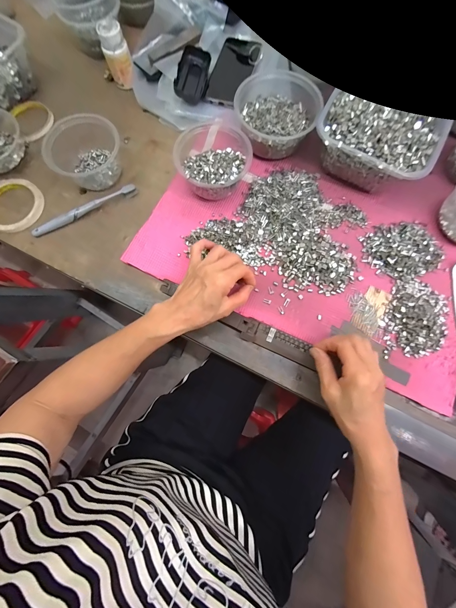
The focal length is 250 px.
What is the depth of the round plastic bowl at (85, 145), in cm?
41.5
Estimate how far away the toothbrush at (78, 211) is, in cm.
41.7
